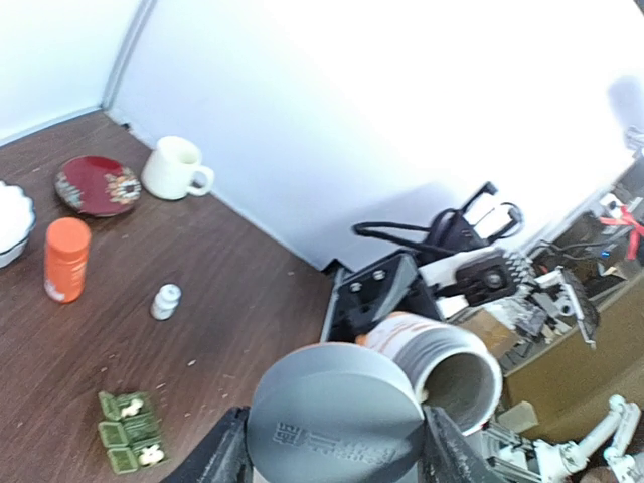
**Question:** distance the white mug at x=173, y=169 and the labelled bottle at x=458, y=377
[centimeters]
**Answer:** Around 57.4cm.

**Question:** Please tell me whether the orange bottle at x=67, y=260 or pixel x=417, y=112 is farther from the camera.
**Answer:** Pixel x=417, y=112 is further.

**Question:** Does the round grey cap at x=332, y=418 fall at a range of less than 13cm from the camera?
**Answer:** Yep.

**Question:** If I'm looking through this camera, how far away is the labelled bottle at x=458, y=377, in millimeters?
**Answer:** About 152mm.

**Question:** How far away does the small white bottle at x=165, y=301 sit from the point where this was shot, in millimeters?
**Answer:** Its depth is about 414mm.

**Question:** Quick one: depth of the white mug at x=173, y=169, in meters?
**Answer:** That's 0.557m.

